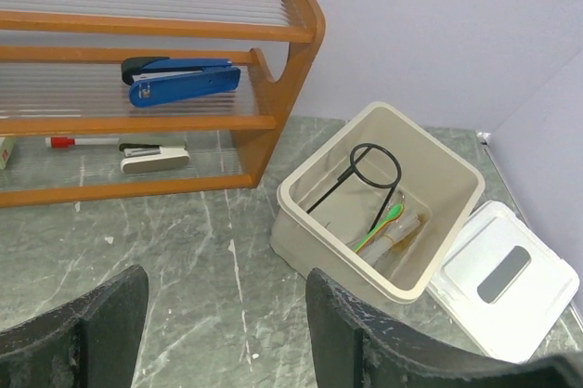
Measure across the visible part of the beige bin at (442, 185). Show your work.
Real span ≈ 21.3 cm
Opposite edges: (305, 161), (441, 259)
Apparent span = √((441 − 305)² + (259 − 161)²) = 168 px
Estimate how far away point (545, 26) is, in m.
0.68
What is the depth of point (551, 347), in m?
0.65
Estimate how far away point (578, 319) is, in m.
0.69
